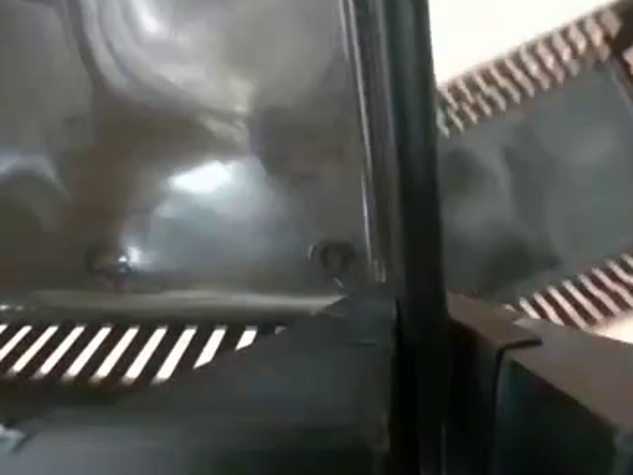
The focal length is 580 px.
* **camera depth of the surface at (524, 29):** 11 inches
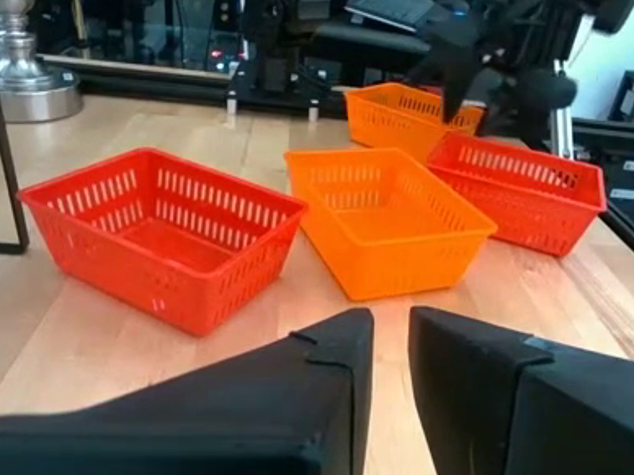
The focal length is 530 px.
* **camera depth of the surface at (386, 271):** 14 inches
